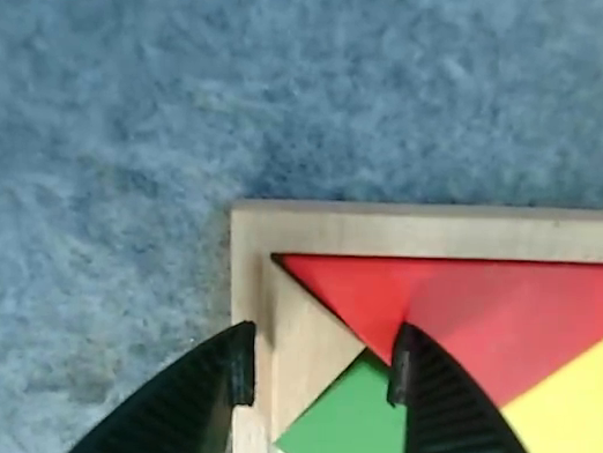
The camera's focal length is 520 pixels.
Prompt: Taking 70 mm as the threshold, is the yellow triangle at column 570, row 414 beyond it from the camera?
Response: yes

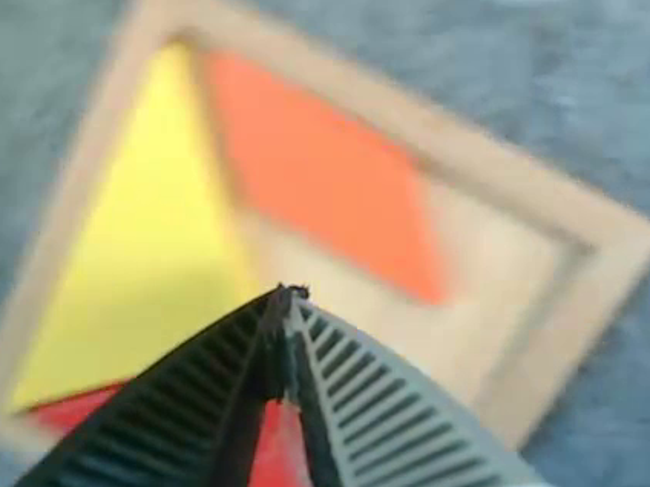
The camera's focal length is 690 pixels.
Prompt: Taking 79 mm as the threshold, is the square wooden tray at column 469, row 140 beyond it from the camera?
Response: yes

